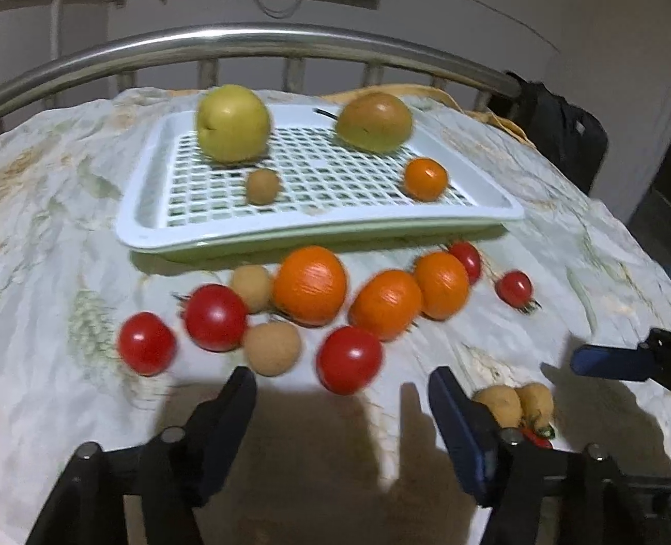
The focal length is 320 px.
- The spot at (551, 106) and the spot at (129, 241): which one is nearer to the camera?
- Of the spot at (129, 241) and the spot at (551, 106), the one nearer the lens is the spot at (129, 241).
- Is distance camera to the spot at (500, 63) smaller than 81 centimetres? Reply YES or NO.
- NO
- Depth estimate for the spot at (262, 177), please.
- The range from the camera to the spot at (262, 177) is 20.8 centimetres.
- Now find how far the spot at (184, 217) is from the spot at (256, 523).
- A straight line from the spot at (256, 523) to the spot at (184, 217) would be 18.5 centimetres long.
